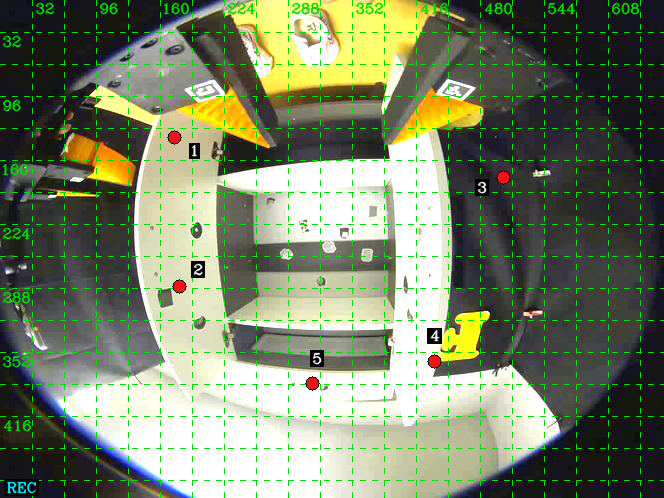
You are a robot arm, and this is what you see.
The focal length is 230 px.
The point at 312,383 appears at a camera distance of 0.542 meters.
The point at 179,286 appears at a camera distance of 0.375 meters.
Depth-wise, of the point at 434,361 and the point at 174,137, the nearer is the point at 434,361.
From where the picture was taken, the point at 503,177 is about 0.722 meters away.
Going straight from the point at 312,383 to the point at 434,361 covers 0.447 meters.
